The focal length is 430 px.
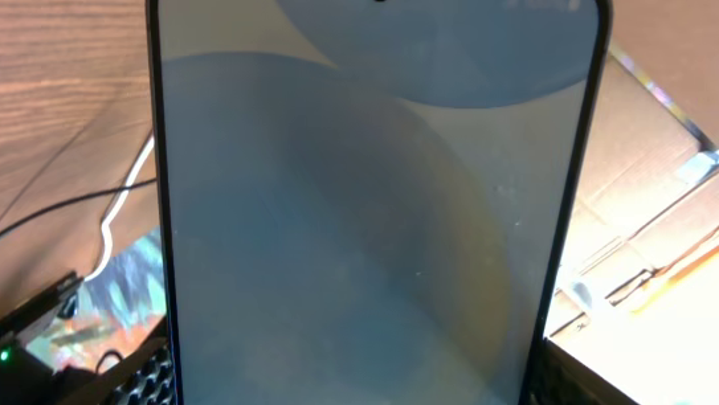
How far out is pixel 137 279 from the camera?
1125 mm

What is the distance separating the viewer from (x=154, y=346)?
0.084 m

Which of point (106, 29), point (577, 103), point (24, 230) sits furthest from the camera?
point (24, 230)

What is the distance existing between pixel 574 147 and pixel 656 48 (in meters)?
0.702

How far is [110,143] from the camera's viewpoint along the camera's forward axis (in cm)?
42.3

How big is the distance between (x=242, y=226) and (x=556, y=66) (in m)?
0.059

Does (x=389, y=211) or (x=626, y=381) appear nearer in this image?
(x=389, y=211)

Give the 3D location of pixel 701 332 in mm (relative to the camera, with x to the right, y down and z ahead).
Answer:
(723, 277, 935)

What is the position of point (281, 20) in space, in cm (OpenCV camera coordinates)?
(-1.2, -2.9, 6.7)

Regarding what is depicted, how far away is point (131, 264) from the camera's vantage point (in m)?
1.107

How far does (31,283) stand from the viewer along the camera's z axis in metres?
0.495

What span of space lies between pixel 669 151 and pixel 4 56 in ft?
3.256

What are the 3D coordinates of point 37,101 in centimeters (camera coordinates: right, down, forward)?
(-22.2, -7.0, 28.5)

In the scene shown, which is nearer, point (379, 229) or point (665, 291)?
point (379, 229)

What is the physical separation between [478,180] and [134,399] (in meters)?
0.072

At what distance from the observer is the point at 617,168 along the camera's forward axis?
0.862 metres

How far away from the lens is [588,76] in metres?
0.070

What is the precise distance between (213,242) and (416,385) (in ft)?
0.163

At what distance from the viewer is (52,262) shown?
0.506m

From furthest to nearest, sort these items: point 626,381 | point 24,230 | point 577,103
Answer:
point 626,381 → point 24,230 → point 577,103

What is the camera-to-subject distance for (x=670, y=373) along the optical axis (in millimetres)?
977

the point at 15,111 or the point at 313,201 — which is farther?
the point at 15,111
